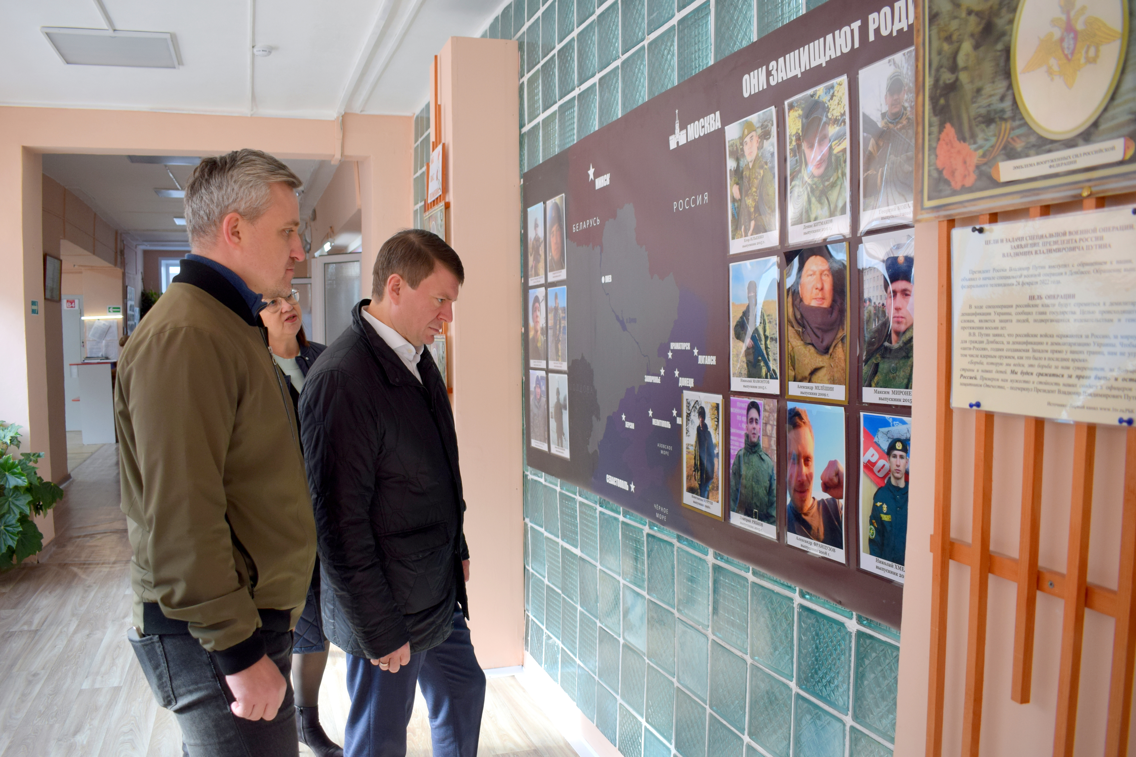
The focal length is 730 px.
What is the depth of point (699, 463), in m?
1.974
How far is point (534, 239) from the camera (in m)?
3.203
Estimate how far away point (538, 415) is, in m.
3.234
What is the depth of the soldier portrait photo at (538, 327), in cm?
321.9
